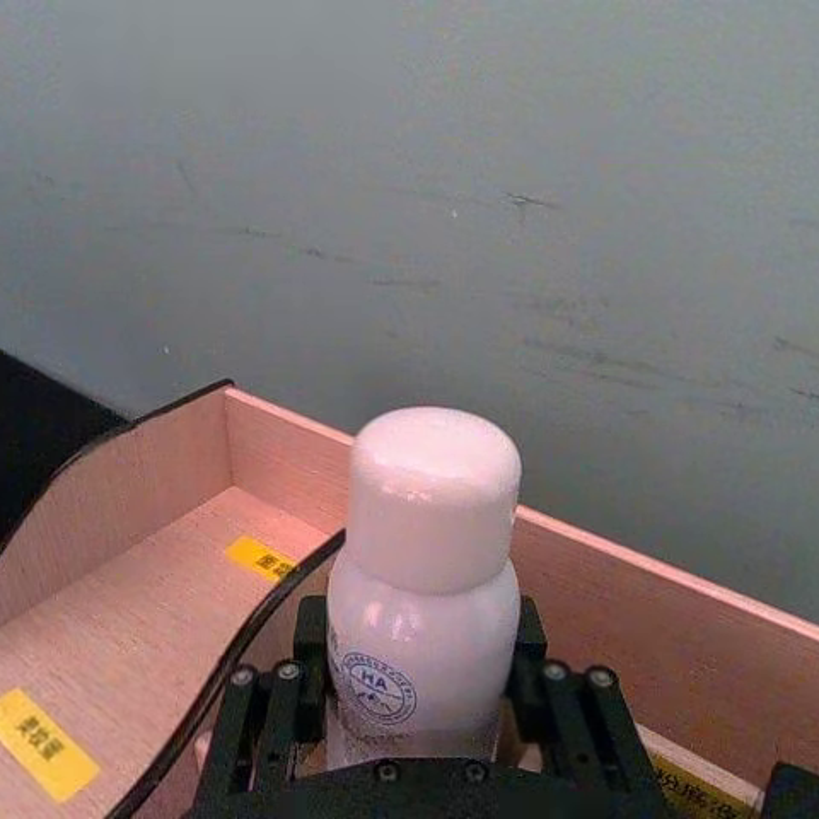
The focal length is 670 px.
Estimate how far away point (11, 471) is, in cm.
48.9
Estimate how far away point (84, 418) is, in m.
0.557
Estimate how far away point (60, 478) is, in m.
0.254
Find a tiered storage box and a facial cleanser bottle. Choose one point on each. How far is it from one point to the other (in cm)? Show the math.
Tiered storage box: at (63, 521), depth ~ 26.1 cm
Facial cleanser bottle: at (425, 582), depth ~ 12.3 cm
Gap across the image ~ 13.3 cm
Depth gap = 26.1 - 12.3 = 13.8 cm
Distance = sqrt(gap across the image**2 + depth gap**2) = sqrt(13.3**2 + 13.8**2) = 19.2 cm
